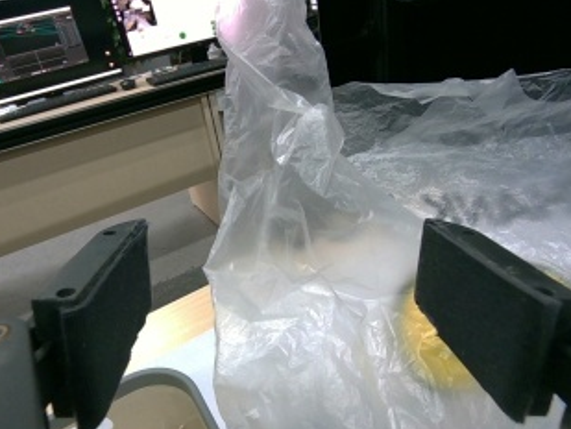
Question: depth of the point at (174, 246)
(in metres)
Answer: 1.89

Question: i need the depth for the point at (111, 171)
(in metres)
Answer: 1.45

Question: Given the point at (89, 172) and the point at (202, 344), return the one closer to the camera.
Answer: point at (202, 344)

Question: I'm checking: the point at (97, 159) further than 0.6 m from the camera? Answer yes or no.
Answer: yes

